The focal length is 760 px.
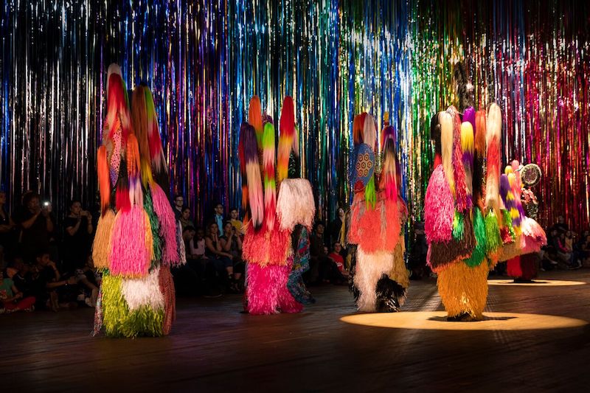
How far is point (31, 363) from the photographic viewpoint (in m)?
4.06

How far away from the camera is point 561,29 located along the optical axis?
1723 cm

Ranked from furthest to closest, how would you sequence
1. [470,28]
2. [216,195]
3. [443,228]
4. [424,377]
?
[470,28] > [216,195] > [443,228] > [424,377]

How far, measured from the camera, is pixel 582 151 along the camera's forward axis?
17.5 meters

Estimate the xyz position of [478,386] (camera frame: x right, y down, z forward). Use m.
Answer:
(0.79, 0.82, 3.28)

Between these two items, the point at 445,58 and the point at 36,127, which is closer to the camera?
the point at 36,127

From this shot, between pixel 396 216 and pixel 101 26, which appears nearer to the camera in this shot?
pixel 396 216

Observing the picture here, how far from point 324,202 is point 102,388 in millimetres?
9874

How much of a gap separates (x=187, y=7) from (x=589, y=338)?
880 cm

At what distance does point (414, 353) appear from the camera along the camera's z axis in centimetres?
423

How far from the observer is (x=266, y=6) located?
13.1 m

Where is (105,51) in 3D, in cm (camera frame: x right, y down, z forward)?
(-268, -205, 1069)

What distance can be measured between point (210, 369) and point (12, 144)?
259 inches

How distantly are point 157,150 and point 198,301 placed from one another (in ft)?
11.1

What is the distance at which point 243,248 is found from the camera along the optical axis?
22.6 ft

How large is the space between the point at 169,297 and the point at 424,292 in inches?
191

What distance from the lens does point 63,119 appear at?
9.98 m

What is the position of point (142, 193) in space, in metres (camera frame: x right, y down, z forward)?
(-1.04, -0.02, 5.17)

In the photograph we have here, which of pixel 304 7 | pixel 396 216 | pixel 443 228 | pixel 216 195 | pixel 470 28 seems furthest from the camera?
pixel 470 28

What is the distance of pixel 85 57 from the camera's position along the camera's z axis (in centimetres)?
1040

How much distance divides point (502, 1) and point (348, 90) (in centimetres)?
482

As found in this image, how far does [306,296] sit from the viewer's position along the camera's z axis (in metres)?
7.14

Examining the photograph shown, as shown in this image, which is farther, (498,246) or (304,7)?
(304,7)
